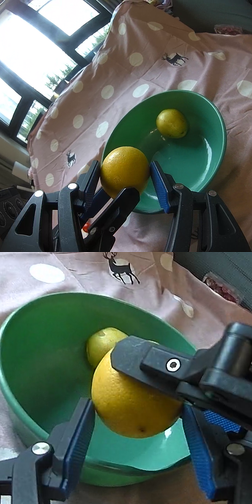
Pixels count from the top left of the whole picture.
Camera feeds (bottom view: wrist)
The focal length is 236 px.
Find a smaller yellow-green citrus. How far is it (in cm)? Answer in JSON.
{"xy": [102, 340], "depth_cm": 24.9}
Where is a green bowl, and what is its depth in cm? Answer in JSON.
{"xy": [41, 363], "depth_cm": 22.1}
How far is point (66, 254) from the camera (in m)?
0.464
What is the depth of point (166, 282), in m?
0.603
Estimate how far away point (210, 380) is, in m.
0.048
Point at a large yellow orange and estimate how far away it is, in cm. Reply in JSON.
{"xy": [133, 401], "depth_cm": 10.4}
